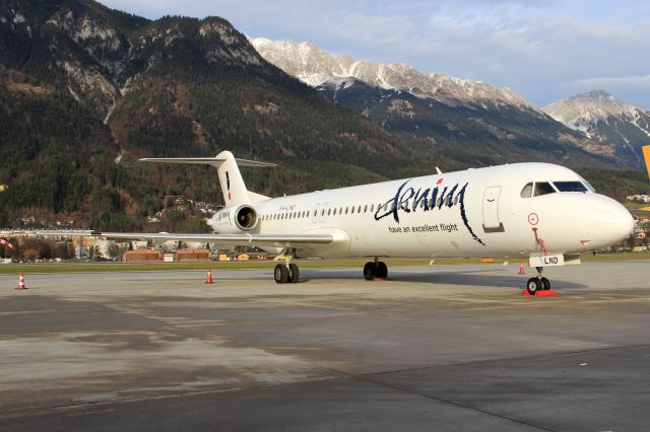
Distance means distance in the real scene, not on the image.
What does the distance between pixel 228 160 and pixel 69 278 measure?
10163mm

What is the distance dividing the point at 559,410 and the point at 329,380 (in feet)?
8.15

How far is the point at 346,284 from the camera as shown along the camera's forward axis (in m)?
27.4

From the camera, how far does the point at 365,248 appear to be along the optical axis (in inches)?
1064

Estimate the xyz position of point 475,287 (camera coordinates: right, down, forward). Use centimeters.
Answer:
(502, 238, 2397)

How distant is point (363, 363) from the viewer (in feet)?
29.1

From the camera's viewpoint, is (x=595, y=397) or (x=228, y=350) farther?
(x=228, y=350)

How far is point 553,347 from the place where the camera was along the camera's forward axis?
10.1 meters

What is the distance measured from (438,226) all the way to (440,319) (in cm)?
890

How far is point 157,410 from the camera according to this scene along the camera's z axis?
6.55 m

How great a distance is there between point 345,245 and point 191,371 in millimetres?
19616

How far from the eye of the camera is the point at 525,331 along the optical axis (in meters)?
11.9

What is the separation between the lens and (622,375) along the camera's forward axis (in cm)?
789

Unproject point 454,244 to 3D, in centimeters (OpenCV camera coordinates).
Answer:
(399, 89, 2217)

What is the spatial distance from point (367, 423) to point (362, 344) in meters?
4.56

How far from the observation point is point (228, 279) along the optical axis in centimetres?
3334

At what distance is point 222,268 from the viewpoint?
52.4 metres

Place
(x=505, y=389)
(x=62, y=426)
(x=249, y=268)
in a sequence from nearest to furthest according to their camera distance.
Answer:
(x=62, y=426)
(x=505, y=389)
(x=249, y=268)

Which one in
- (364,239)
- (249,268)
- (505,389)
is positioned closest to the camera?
(505,389)

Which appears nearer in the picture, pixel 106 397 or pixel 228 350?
pixel 106 397

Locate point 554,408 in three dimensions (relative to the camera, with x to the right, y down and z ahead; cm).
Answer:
(204, 172, 642)

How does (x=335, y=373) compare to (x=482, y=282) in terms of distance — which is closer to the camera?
(x=335, y=373)

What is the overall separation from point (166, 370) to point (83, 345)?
2735mm
